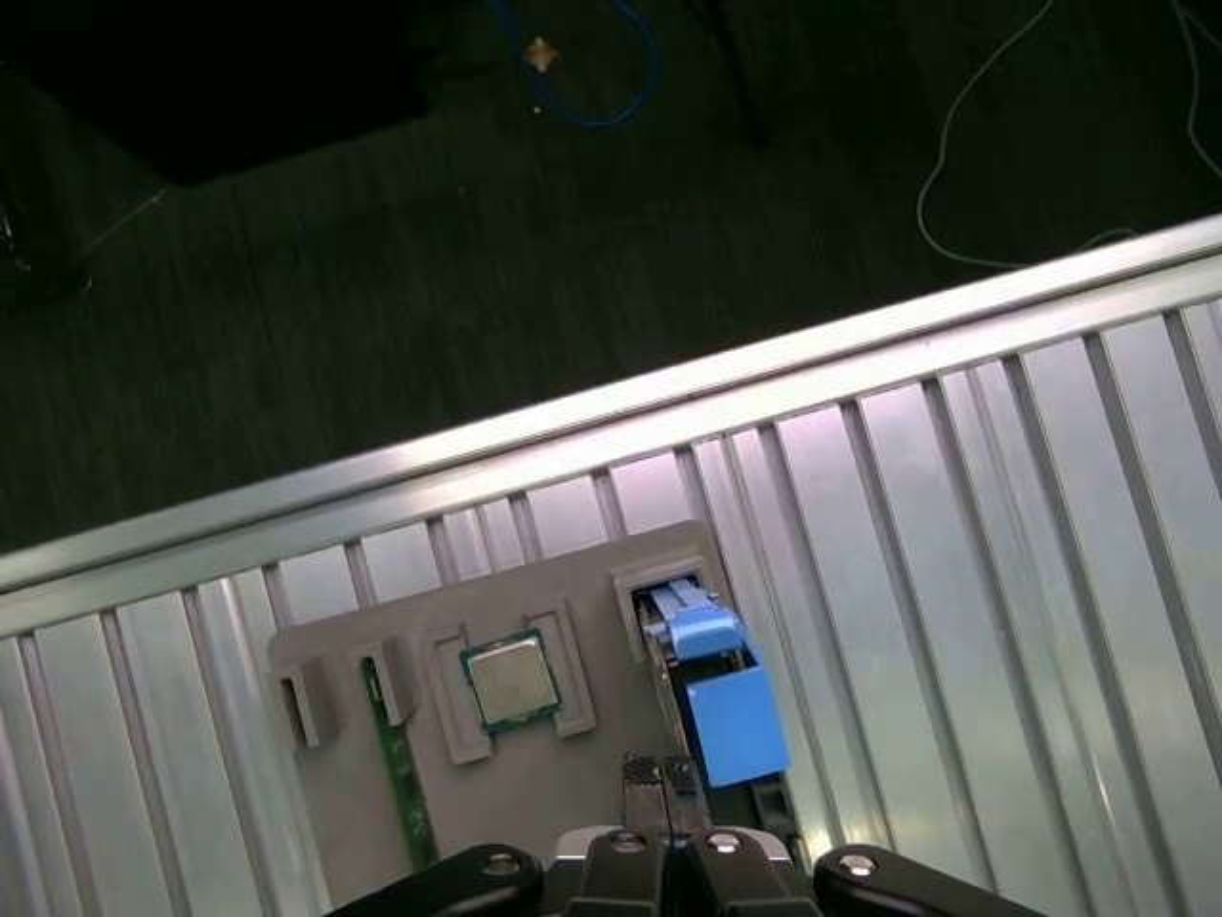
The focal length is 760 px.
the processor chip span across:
34 mm
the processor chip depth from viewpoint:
322 mm
